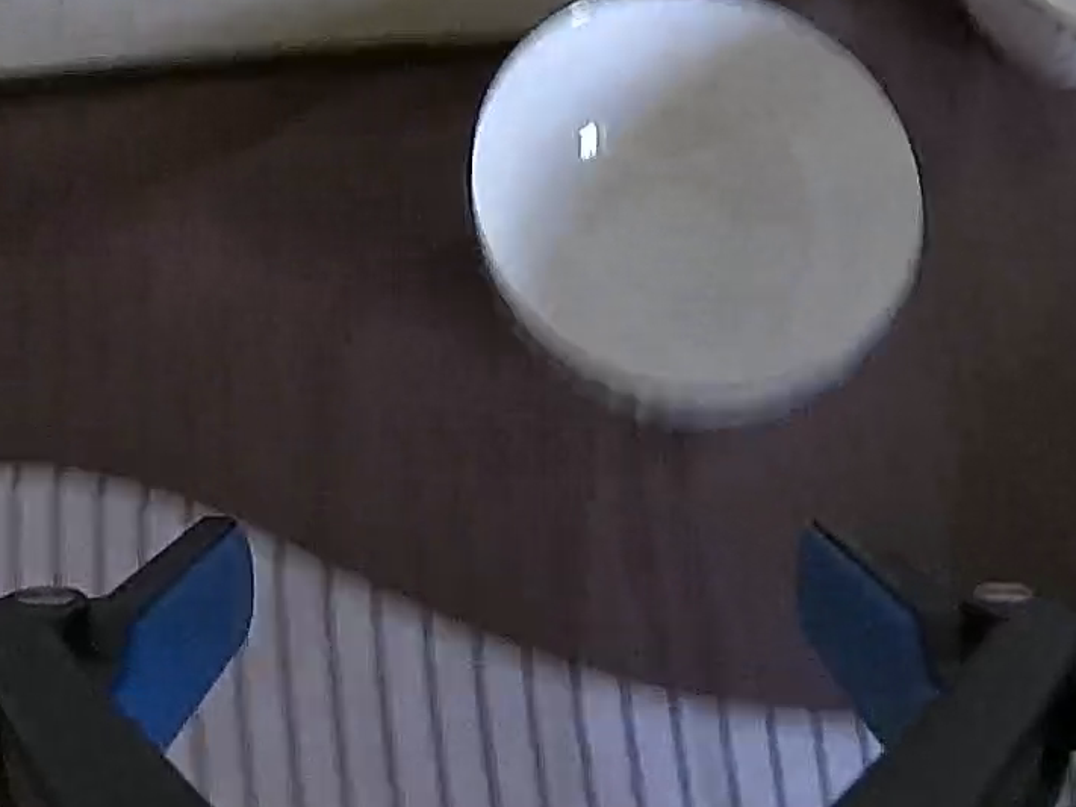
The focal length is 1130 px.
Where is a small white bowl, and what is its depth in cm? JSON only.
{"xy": [696, 188], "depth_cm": 30.9}
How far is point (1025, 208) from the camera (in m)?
0.34
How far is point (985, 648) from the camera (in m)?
0.09
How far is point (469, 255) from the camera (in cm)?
32.4
